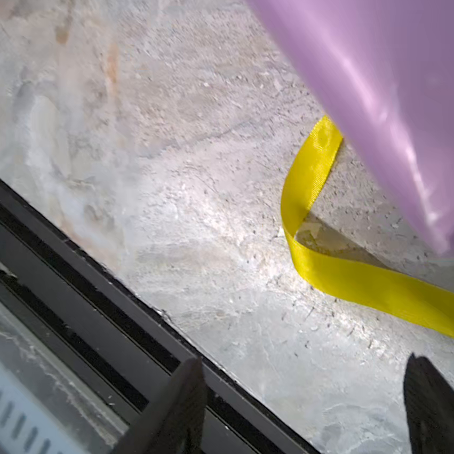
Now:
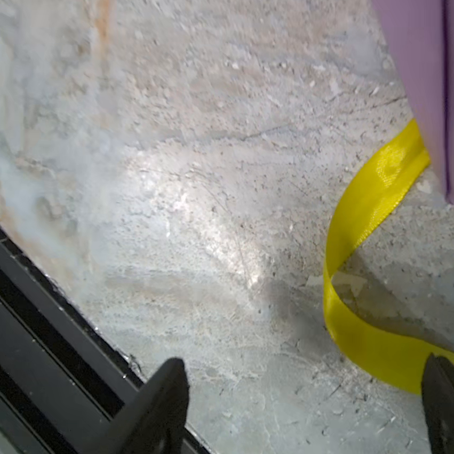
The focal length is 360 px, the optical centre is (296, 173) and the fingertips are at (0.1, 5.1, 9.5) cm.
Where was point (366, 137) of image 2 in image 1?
[305, 118]
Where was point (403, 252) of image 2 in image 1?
[344, 198]
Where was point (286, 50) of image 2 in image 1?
[239, 65]
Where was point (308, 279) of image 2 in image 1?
[279, 231]
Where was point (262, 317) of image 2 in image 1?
[250, 265]
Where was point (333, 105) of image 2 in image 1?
[278, 99]
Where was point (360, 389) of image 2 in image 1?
[328, 308]
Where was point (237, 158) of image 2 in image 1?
[216, 151]
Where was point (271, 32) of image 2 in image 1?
[228, 54]
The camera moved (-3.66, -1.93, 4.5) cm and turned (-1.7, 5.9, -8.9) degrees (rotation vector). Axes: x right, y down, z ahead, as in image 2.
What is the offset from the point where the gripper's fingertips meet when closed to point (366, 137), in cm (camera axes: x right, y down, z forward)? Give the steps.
In image 1: (305, 118)
Lens distortion: small
Corrected for the turn = (305, 118) rotated by (1.7, -5.9, 8.9) degrees = (277, 106)
Parallax in x = 277 − 366 = -89 px
Pixels from centre = 277 − 296 = -19 px
Depth = (focal length × move right − pixels from centre × move ahead) ÷ parallax = (360 × (-3.66) − (-19) × 4.5) ÷ (-89) = (-1317.6 − (-85.5)) ÷ (-89) = -1232.1 ÷ (-89) = 13.8 cm
Right of the camera = (x − centre x) × depth ÷ focal length = (366 − 296) × 13.8 ÷ 360 = 2.7 cm
Down from the camera = (y − centre y) × depth ÷ focal length = (137 − 173) × 13.8 ÷ 360 = -1.4 cm
From the fingertips = (right, down, depth) − fingertips = (2.7, -1.4, 13.8) − (0.1, 5.1, 9.5) = (2.6, -6.5, 4.3) cm
Between the fingers? no
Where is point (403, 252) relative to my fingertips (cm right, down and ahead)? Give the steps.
In image 1: (344, 198)
Lens distortion: small
Corrected for the turn = (344, 198) rotated by (1.7, -5.9, 8.9) degrees = (303, 191)
Parallax in x = 303 − 403 = -100 px
Pixels from centre = 303 − 296 = 7 px
Depth = (focal length × move right − pixels from centre × move ahead) ÷ parallax = (360 × (-3.66) − 7 × 4.5) ÷ (-100) = (-1317.6 − 31.5) ÷ (-100) = -1349.1 ÷ (-100) = 13.5 cm
Right of the camera ≈ 4.0 cm
Down from the camera ≈ 2.8 cm
From the fingertips = (right, down, depth) − fingertips = (4.0, 2.8, 13.5) − (0.1, 5.1, 9.5) = (3.9, -2.3, 4.0) cm
Between the fingers? no
